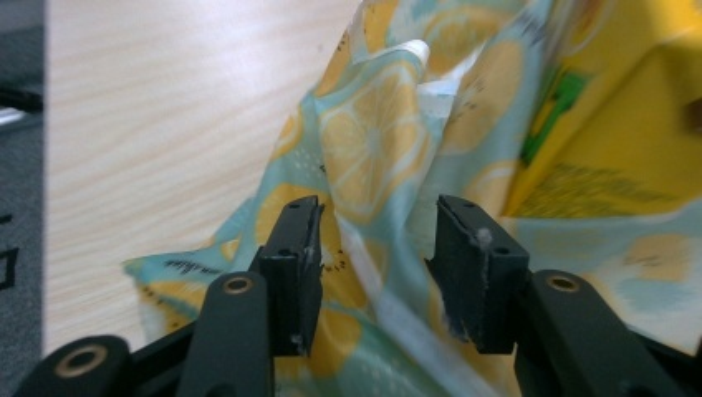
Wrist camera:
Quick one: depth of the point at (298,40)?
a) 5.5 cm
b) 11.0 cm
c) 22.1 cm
c
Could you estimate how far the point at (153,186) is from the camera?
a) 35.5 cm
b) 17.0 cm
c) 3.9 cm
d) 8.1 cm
b
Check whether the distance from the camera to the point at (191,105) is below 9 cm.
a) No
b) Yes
a
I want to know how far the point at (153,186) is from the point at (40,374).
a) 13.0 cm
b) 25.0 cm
a
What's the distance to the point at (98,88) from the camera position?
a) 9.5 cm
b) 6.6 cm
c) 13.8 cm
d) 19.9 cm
d
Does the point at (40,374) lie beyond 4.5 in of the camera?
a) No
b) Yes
a
